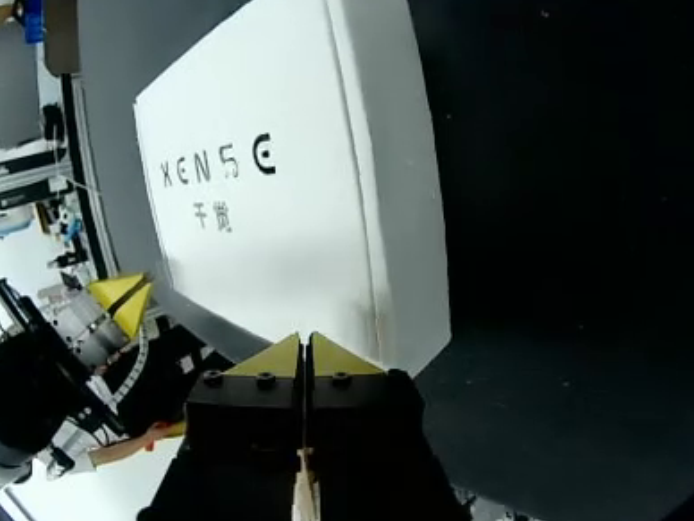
- Depth estimate for the box seen at (285, 187), please.
a) 12.2 centimetres
b) 5.5 centimetres
c) 1.2 centimetres
d) 2.5 centimetres
- a)
- Taking depth into account, what's the distance between the box seen at (285, 187) and the surface at (462, 85)?
a) 2.4 centimetres
b) 4.0 centimetres
c) 6.8 centimetres
- c)
- Relative to the camera, is the surface at (176, 247) farther off than the surface at (233, 185)?
a) No
b) Yes
- b)
- Where along the depth axis is the surface at (88, 54), counting from the camera?
a) 263.0 centimetres
b) 146.0 centimetres
c) 45.0 centimetres
d) 81.0 centimetres
- c)
- What's the camera's distance to the surface at (67, 464)?
a) 9.9 centimetres
b) 19.7 centimetres
- b)
- Guess how far the surface at (510, 144) is from the lens.
a) 16.0 centimetres
b) 6.9 centimetres
c) 10.5 centimetres
- c)
- I'd like the distance from the camera to the surface at (462, 85).
a) 10.8 centimetres
b) 3.0 centimetres
c) 5.7 centimetres
d) 1.6 centimetres
- a)
- What's the range from the camera to the surface at (338, 54)?
a) 25.7 centimetres
b) 14.9 centimetres
c) 8.6 centimetres
- c)
